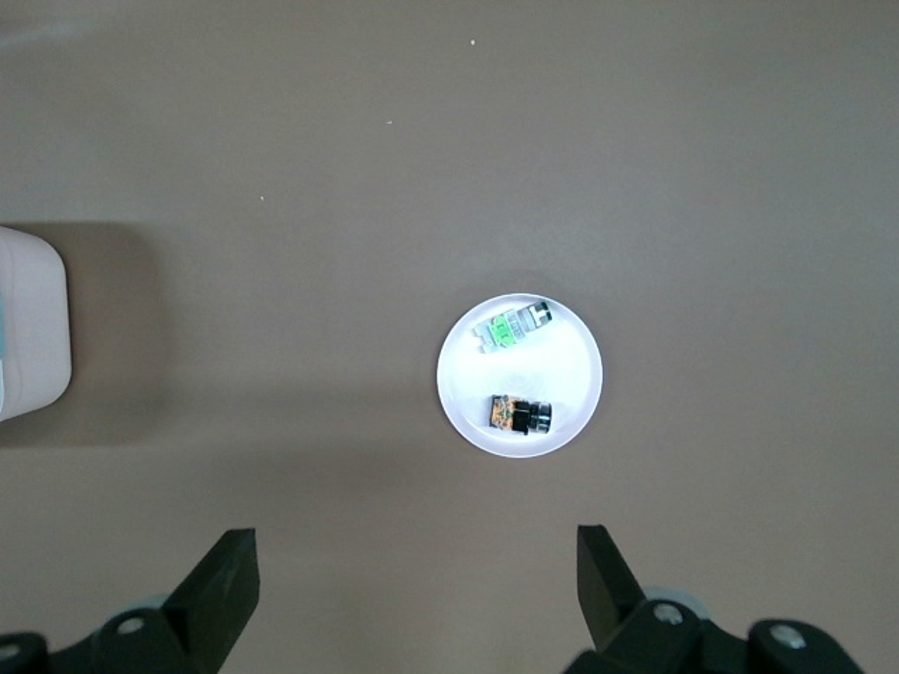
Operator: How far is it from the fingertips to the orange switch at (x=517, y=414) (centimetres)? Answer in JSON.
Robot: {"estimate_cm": 44.6}
